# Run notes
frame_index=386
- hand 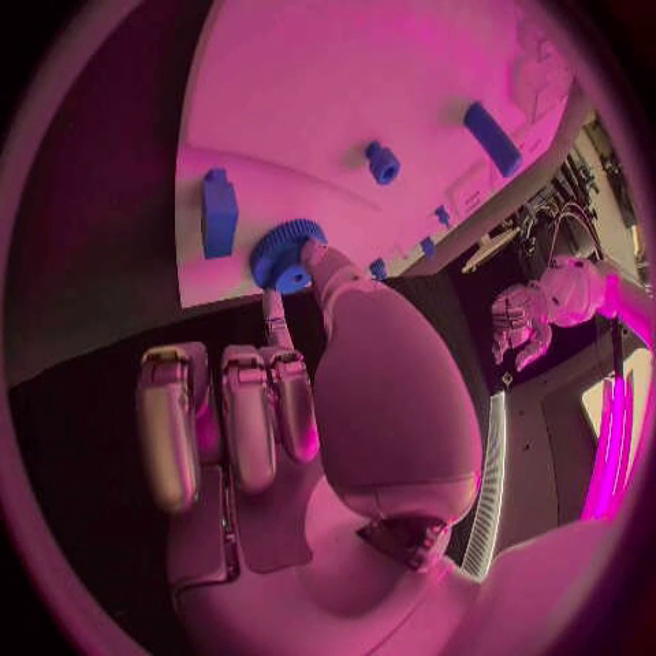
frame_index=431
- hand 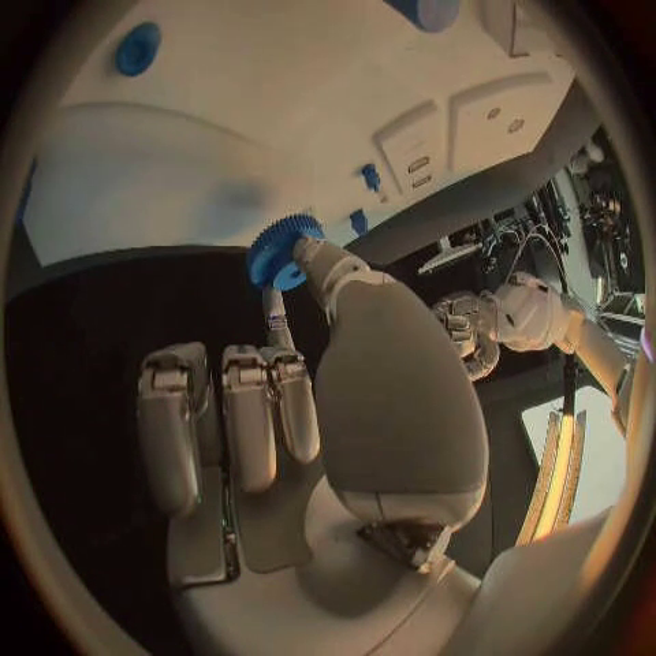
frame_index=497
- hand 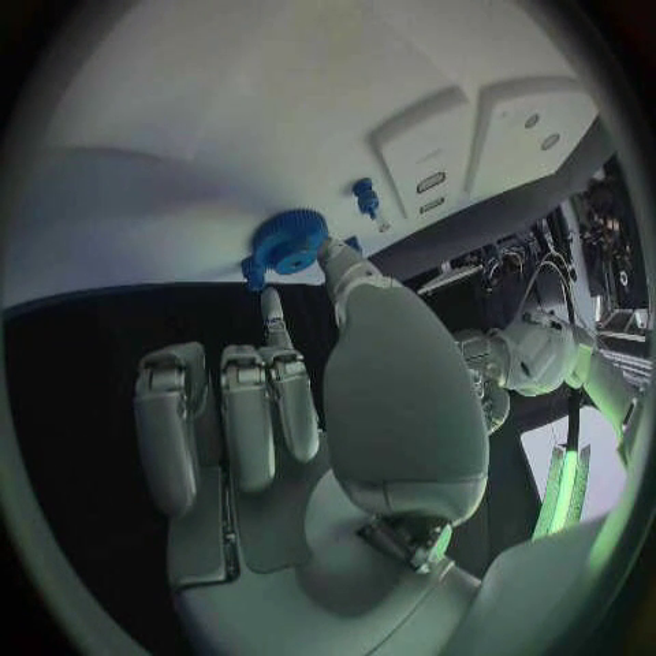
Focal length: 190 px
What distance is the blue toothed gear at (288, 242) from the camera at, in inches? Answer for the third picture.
approximately 5 inches
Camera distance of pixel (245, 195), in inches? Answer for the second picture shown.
approximately 5 inches
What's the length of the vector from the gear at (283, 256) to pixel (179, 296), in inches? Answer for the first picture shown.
approximately 3 inches
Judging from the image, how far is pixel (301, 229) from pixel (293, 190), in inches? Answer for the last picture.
approximately 1 inch
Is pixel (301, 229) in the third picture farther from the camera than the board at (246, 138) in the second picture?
yes
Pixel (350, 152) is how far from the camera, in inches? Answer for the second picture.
approximately 5 inches
